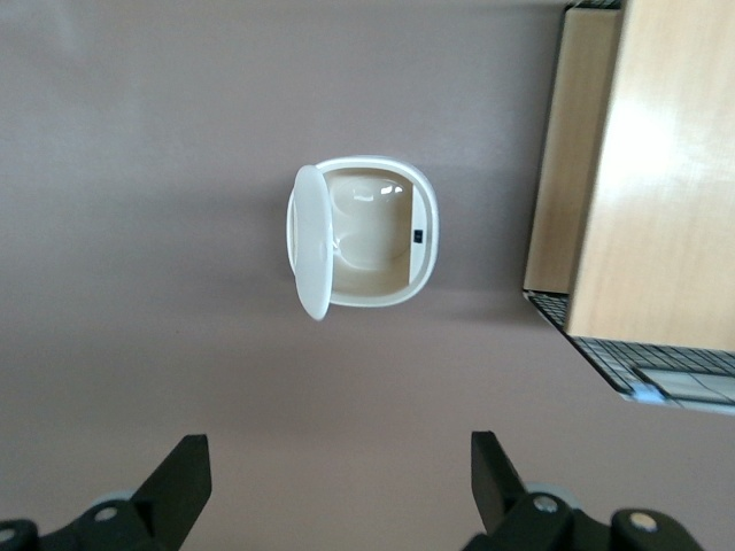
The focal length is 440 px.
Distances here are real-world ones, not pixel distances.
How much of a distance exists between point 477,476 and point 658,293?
0.30 meters

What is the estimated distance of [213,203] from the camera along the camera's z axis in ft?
1.73

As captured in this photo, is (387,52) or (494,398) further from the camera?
(494,398)

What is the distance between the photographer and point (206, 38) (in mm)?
484

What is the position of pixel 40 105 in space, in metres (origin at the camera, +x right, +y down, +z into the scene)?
(-0.390, -0.202, 0.515)

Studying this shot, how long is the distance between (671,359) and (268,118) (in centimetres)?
45.4

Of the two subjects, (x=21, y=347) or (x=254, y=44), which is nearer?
(x=254, y=44)

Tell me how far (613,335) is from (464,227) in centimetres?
20.4

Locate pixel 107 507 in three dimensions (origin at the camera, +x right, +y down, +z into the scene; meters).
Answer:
(-0.058, 0.050, 0.095)

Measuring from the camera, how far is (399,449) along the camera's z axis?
1.906 feet

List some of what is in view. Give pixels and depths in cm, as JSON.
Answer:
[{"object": "trash can", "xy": [364, 240], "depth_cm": 51.5}]

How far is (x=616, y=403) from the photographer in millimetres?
543

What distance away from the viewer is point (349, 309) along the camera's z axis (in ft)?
1.78

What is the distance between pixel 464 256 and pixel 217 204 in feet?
0.98

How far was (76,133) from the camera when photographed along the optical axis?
20.45 inches

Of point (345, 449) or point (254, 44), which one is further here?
point (345, 449)

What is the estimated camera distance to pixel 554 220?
0.48m

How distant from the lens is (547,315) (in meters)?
0.43
